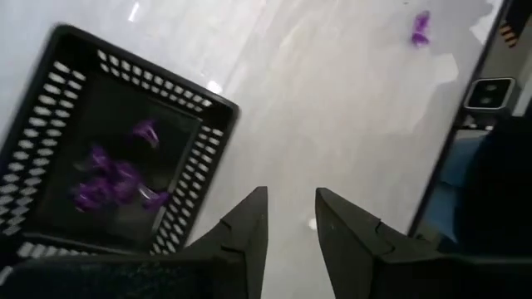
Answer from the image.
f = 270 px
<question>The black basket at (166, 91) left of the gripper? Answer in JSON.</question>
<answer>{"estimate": true}</answer>
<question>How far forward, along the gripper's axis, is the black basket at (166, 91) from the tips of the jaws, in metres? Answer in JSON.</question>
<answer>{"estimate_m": 0.100}</answer>
